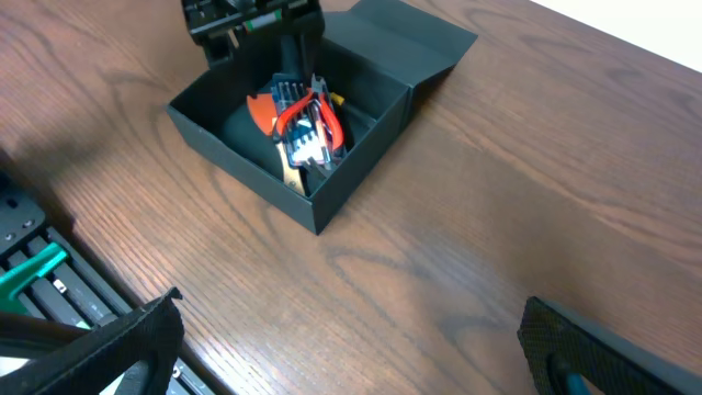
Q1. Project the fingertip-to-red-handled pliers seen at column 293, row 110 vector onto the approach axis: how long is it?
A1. around 33.4 cm

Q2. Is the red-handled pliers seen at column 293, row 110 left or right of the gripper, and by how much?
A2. 6.4 cm to the left

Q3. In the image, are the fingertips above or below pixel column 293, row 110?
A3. below

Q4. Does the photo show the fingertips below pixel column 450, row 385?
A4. no

